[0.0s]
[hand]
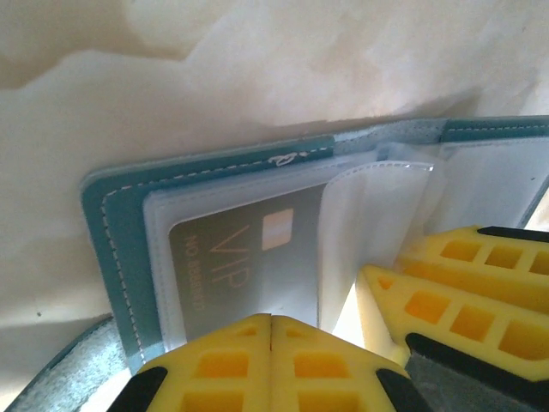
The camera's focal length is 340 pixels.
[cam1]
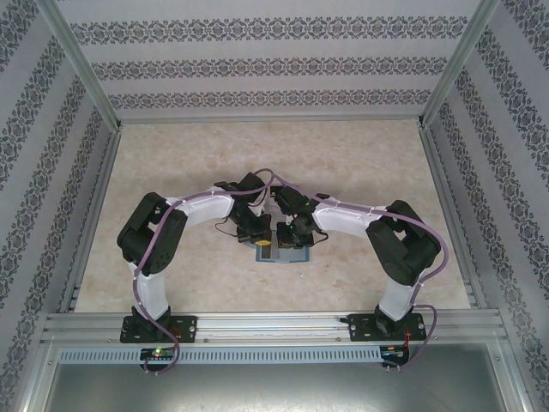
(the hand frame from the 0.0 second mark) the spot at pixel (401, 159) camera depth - 9.6 cm
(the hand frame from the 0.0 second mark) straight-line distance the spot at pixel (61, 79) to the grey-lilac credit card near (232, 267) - 5.4 cm
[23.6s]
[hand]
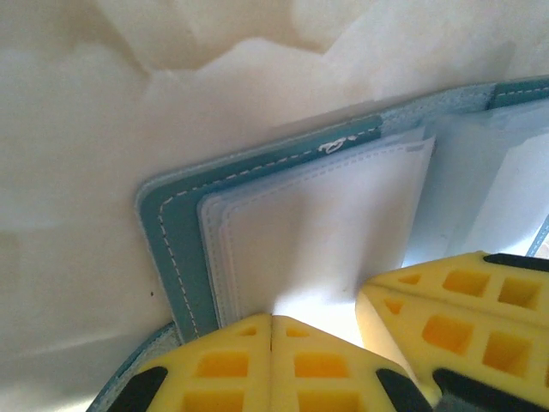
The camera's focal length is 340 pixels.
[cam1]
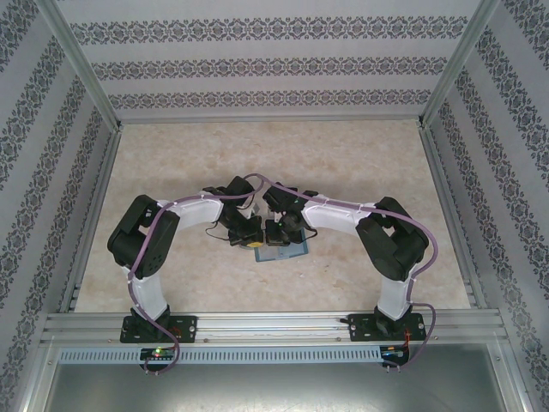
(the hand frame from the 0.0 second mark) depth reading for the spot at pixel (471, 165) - 11.4 cm
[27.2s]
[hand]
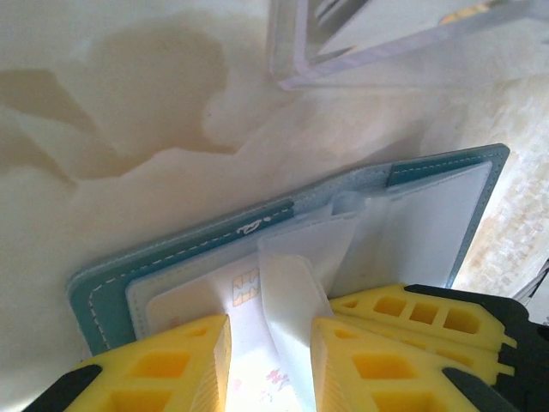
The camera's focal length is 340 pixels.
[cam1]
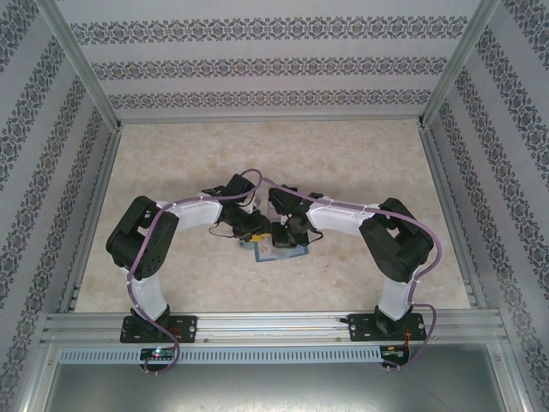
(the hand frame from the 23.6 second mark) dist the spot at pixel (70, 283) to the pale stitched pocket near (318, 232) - 5.5 cm
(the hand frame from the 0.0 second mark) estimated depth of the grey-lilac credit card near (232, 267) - 8.7 cm
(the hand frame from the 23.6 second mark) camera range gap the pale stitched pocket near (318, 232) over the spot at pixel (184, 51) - 3.2 cm
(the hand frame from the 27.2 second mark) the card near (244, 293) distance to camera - 9.7 cm
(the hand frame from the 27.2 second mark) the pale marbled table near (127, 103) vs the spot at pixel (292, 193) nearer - the pale marbled table near (127, 103)
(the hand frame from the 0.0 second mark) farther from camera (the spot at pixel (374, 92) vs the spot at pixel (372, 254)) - the spot at pixel (372, 254)
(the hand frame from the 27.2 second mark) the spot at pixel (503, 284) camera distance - 37.4 cm
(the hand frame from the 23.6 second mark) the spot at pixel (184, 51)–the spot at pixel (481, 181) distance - 8.7 cm
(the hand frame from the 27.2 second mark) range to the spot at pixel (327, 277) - 11.5 cm
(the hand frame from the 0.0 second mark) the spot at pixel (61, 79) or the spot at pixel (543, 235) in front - the spot at pixel (61, 79)
